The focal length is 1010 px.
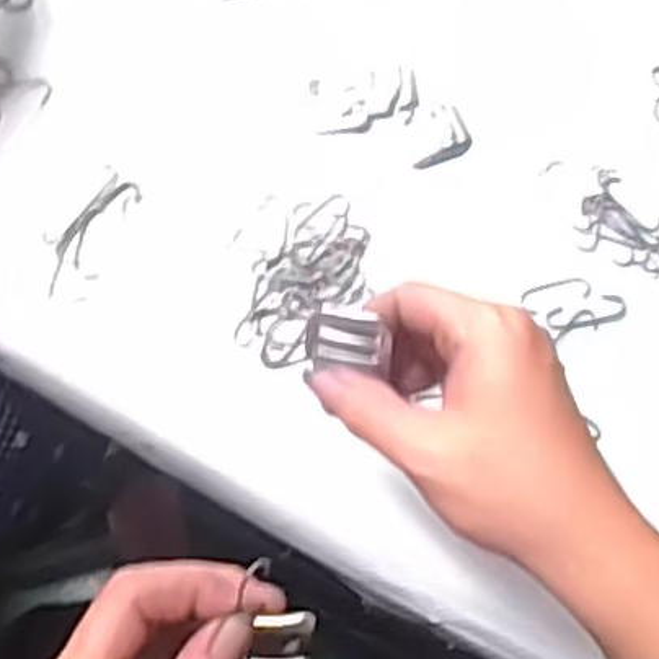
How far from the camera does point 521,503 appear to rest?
1.037ft

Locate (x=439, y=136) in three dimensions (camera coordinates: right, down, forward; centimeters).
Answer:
(5.4, -9.5, 48.6)

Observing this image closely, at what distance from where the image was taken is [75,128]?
493 millimetres

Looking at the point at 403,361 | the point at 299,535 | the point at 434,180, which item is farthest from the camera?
the point at 434,180

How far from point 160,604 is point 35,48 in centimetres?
30.1

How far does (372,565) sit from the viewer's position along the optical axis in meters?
0.424

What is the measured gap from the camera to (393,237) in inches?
18.45

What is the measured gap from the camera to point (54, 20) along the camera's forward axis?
1.702 feet

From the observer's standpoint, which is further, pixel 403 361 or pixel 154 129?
pixel 154 129

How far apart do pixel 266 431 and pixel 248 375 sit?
0.025 metres

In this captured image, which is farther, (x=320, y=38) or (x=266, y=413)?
(x=320, y=38)

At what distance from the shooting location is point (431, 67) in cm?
49.9

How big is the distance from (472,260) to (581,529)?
0.175 metres

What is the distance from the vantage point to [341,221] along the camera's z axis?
47.1cm

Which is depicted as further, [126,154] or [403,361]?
[126,154]

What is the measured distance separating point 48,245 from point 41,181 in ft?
0.112

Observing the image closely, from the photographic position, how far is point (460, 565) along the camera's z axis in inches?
16.27

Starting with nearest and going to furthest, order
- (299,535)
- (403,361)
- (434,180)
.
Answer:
1. (403,361)
2. (299,535)
3. (434,180)

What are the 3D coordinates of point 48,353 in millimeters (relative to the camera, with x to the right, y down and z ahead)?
(-120, 9, 458)

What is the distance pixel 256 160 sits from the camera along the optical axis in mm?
485

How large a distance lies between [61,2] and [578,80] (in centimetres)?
26.9

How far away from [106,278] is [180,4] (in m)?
0.157

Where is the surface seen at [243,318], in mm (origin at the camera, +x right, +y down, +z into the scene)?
(-37, -6, 456)
